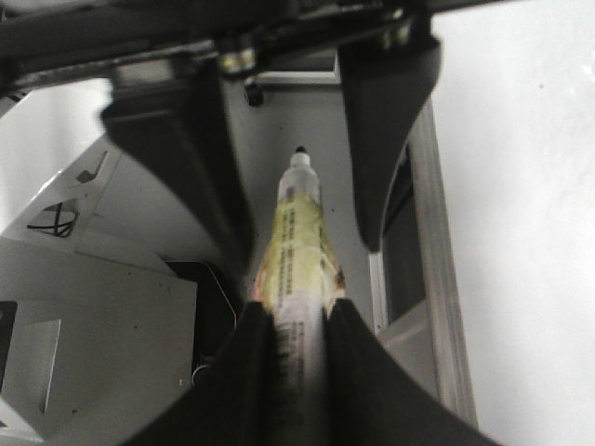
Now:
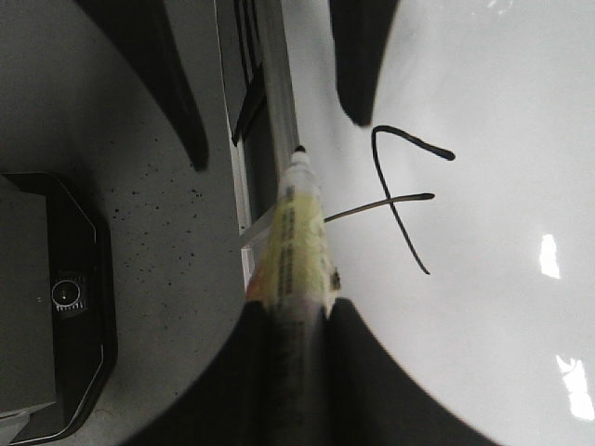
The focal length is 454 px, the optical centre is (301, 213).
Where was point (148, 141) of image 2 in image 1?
hidden
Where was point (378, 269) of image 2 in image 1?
[560, 407]
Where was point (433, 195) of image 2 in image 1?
out of view
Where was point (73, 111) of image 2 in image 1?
hidden
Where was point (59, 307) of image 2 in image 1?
hidden
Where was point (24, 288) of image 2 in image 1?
[169, 370]
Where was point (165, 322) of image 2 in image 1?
hidden
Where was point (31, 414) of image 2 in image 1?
out of view
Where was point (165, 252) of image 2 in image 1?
hidden
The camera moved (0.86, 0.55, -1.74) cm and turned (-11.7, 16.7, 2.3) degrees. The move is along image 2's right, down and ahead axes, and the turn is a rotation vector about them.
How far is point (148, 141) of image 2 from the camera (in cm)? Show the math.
Match in image 1: hidden, so can't triangulate
Depth by eye ≈ 112.1 cm
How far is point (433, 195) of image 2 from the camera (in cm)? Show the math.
Match in image 1: out of view, so can't triangulate
Depth by eye ≈ 25.6 cm
